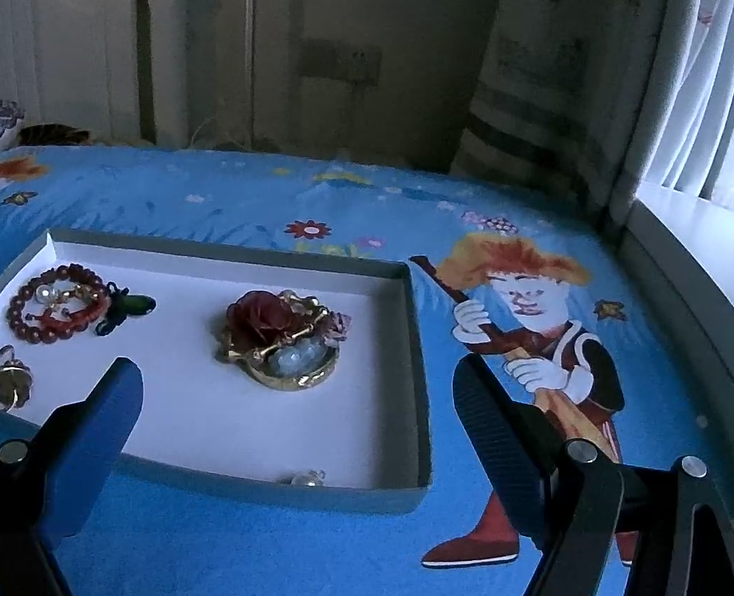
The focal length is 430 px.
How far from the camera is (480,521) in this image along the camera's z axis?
0.674 feet

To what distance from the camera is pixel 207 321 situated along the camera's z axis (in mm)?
283

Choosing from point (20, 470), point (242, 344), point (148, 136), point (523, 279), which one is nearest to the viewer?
point (20, 470)

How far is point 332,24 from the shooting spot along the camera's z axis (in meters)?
0.800

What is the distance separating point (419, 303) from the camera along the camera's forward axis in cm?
33.7

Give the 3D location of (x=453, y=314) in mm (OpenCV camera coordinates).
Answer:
(67, 13, 334)

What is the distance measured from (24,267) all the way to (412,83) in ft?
2.807

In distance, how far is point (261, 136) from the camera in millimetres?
943

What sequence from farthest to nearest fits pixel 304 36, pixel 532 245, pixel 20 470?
pixel 304 36, pixel 532 245, pixel 20 470

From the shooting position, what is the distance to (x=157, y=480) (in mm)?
188

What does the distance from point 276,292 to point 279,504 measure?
0.537ft

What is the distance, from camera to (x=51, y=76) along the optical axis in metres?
0.786

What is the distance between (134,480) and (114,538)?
0.036 meters

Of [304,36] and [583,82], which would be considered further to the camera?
[304,36]

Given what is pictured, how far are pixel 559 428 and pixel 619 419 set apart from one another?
0.056 metres

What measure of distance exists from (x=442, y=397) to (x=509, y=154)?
0.514 meters

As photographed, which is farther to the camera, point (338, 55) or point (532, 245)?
point (338, 55)

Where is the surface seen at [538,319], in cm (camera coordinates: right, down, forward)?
(14.2, 2.0, 34.0)

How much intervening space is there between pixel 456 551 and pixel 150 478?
6.22 inches

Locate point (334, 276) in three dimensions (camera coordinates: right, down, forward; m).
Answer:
(-0.024, -0.015, 0.317)

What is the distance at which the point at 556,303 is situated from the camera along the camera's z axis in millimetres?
362

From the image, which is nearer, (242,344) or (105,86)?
(242,344)

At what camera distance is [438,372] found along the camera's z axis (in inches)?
11.21
